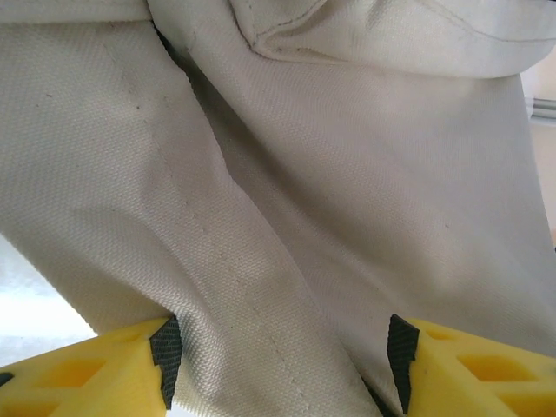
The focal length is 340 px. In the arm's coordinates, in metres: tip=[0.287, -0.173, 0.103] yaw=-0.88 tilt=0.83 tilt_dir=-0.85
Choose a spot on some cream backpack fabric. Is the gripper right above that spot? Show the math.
Cream backpack fabric: pixel (292, 186)
Spot straight below the gripper: (268, 322)
Error right in the image ~ 0.037 m
Error up in the image ~ 0.025 m
Image right, in the arm's axes = (cos(yaw), sin(yaw)) = (cos(-0.88), sin(-0.88)) = (0.637, -0.771)
Image up, in the arm's axes = (-sin(yaw), cos(yaw)) = (0.771, 0.637)
Move = error right * image right + error up * image up = 0.037 * (0.637, -0.771) + 0.025 * (0.771, 0.637) = (0.043, -0.013) m
Target = tip + move = (0.287, -0.173) + (0.043, -0.013) = (0.330, -0.186) m
Distance to move = sqrt(0.043**2 + (-0.013)**2) = 0.045 m
Lined up (within 0.02 m)? 0.045 >= 0.02, so no
